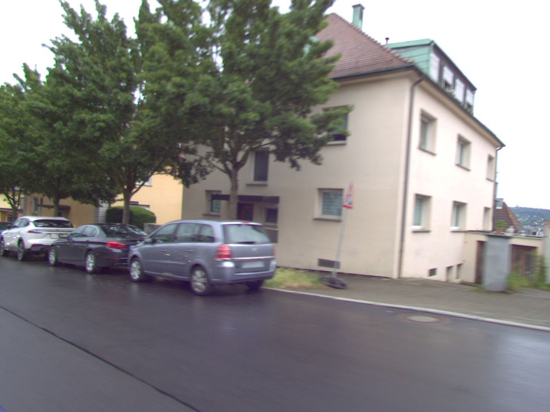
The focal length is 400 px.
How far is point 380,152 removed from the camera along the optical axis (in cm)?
1297

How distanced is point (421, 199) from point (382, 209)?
10.2 feet

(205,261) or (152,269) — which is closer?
(205,261)

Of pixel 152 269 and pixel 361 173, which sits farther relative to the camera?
pixel 361 173

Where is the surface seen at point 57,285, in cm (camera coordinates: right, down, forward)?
(-520, 186, 996)

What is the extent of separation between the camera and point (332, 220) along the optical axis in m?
14.0

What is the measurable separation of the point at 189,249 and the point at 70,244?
620cm

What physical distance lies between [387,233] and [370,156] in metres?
2.59

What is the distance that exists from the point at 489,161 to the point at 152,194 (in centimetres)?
2281

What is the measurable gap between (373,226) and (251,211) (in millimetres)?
5950

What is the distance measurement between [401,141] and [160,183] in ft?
71.4

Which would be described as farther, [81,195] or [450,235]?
[81,195]

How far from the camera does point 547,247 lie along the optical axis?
13879 mm

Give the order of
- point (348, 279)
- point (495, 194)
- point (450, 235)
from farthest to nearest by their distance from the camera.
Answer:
1. point (495, 194)
2. point (450, 235)
3. point (348, 279)

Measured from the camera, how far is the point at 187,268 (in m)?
8.76

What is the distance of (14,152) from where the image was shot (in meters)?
21.3

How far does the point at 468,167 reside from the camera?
732 inches

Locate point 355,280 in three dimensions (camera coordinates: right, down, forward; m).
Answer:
(2.65, 2.35, 12.79)

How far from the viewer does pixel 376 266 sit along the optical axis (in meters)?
12.9

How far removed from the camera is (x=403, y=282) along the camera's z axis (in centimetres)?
1204

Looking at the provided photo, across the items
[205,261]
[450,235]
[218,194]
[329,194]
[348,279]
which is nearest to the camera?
[205,261]

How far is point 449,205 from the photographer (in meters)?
16.4

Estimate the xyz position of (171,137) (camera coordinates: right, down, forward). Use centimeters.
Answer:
(-288, -189, 1152)
